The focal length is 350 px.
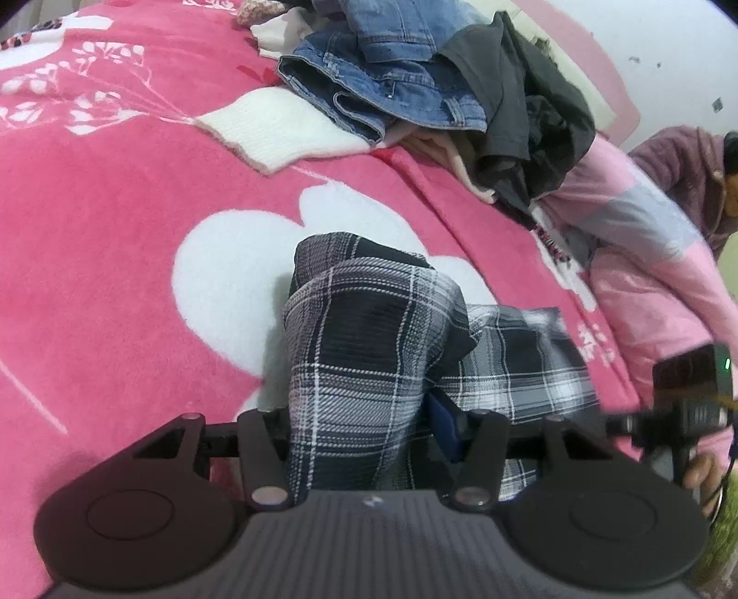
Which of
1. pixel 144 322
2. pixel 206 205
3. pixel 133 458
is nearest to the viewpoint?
pixel 133 458

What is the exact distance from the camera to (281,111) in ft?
0.81

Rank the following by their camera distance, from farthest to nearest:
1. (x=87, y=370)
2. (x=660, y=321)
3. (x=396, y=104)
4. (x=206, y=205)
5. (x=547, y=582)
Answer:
1. (x=660, y=321)
2. (x=396, y=104)
3. (x=206, y=205)
4. (x=87, y=370)
5. (x=547, y=582)

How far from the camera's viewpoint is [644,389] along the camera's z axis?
400 millimetres

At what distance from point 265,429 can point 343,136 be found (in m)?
0.27

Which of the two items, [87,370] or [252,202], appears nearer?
[87,370]

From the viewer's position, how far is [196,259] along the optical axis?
0.495 ft

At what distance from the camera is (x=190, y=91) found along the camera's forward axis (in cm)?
20.9

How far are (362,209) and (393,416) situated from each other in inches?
7.15

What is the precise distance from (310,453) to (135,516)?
5.5cm

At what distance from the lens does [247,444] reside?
0.260 feet

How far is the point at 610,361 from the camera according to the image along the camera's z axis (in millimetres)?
387

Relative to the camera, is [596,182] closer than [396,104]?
No

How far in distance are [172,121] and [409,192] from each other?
216 mm

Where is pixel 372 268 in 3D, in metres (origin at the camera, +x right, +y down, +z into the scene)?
(0.000, -0.015, 0.117)

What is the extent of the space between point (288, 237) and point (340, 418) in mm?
127

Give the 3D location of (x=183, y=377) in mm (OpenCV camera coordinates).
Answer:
(-77, 26, 123)

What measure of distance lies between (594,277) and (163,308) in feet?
2.00

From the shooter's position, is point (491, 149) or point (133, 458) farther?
point (491, 149)

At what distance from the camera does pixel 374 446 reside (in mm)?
103

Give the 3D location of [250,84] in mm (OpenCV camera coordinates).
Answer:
(-118, -222, 262)

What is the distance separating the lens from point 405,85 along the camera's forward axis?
31.2 cm

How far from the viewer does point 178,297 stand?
137 mm
